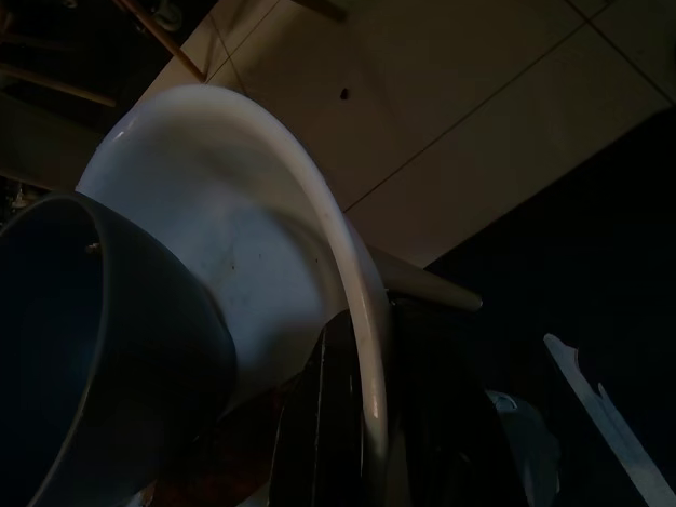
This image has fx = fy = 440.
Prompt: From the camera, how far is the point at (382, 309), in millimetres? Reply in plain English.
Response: The picture puts the point at (382, 309) at a depth of 80 millimetres.

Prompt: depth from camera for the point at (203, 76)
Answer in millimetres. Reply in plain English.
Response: From the lens, the point at (203, 76) is about 1201 millimetres away.

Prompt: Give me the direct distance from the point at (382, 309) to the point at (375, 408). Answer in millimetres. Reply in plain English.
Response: The actual distance between the point at (382, 309) and the point at (375, 408) is close to 17 millimetres.

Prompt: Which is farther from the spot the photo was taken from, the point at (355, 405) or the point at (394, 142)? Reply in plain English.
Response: From the camera's viewpoint, the farther of the point at (355, 405) and the point at (394, 142) is the point at (394, 142).

